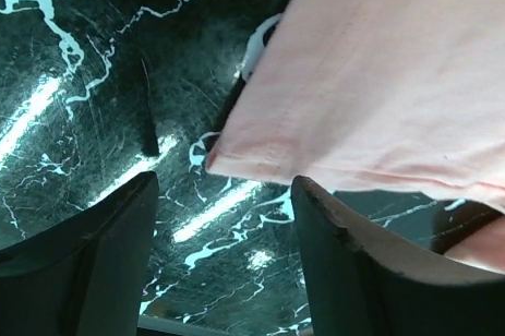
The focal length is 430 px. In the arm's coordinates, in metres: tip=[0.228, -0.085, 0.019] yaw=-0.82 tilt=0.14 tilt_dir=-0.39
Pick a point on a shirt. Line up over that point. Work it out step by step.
Shirt: at (403, 83)
Spot straight below the gripper: (221, 166)
Gap right in the image ≈ 0.060 m
Gap up in the image ≈ 0.032 m
Image right, in the arm's axes = (cos(yaw), sin(yaw)) = (cos(-0.82), sin(-0.82)) = (0.682, -0.731)
Image up, in the arm's axes = (-sin(yaw), cos(yaw)) = (0.731, 0.682)
Move = gap right × image right + gap up × image up = 0.060 × (0.682, -0.731) + 0.032 × (0.731, 0.682) = (0.064, -0.022) m
Target = tip + move = (0.228, -0.085) + (0.064, -0.022) = (0.292, -0.107) m
Length of the move = √(0.064² + (-0.022)²) = 0.068 m
Already lined up (within 0.02 m)? 0.068 ≥ 0.02, so no
